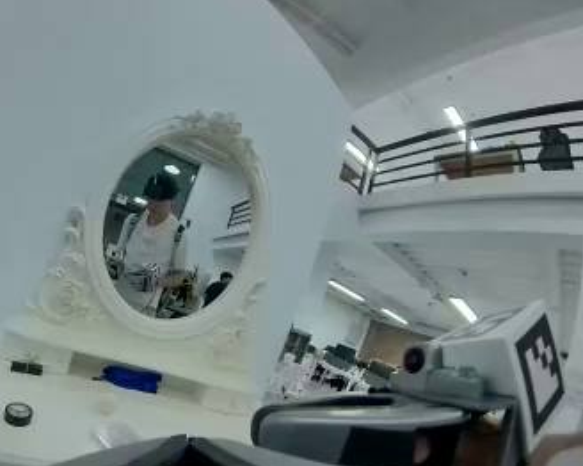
<question>Could you estimate how far the surface at (365,377) is from the camera (centimeters)? Return JSON.</question>
<answer>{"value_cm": 561.8}</answer>
<question>the surface at (107,338) further than 30 cm from cam
Return JSON.</question>
<answer>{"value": true}</answer>
<question>The surface at (368,125) or the surface at (41,219), farther from camera? Return JSON.</question>
<answer>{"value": "surface at (368,125)"}</answer>
<question>Is it the surface at (294,208) or the surface at (173,415) that's farther from the camera? Return JSON.</question>
<answer>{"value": "surface at (294,208)"}</answer>
